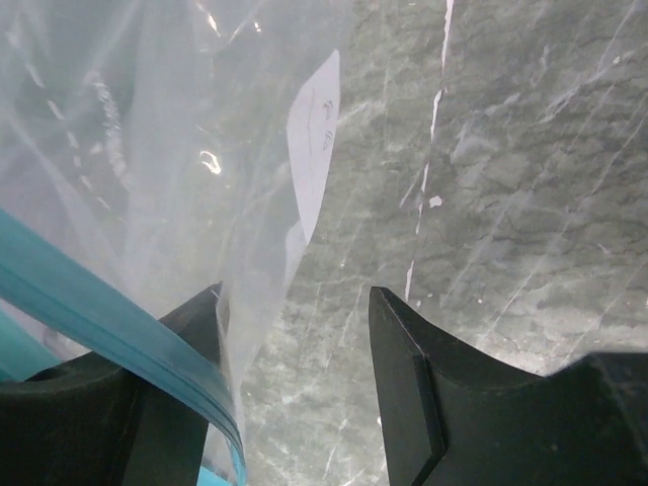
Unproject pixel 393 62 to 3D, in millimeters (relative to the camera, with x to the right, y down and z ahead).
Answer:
(42, -110, 268)

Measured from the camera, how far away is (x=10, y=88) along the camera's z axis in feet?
1.299

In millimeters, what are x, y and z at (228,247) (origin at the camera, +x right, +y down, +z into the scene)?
(-77, 4, 349)

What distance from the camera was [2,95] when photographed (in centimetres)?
39.9

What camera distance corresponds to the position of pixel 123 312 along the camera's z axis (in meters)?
0.084

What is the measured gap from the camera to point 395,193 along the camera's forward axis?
0.886 ft

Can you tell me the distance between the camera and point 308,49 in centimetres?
30.1

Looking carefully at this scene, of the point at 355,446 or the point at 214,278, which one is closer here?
the point at 355,446

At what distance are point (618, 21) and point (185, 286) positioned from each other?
337 millimetres

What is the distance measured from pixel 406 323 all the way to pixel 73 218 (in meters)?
0.389

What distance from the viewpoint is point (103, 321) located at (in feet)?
0.264

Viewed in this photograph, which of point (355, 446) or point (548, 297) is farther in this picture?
point (355, 446)

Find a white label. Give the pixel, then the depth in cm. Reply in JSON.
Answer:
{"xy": [313, 142], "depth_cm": 30.7}

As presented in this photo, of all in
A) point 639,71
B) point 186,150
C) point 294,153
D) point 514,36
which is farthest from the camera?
point 186,150

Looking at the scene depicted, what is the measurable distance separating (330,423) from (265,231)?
0.145m

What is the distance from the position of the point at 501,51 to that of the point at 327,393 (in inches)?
9.33

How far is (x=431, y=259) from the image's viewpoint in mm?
257

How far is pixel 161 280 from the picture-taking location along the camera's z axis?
38.1 centimetres
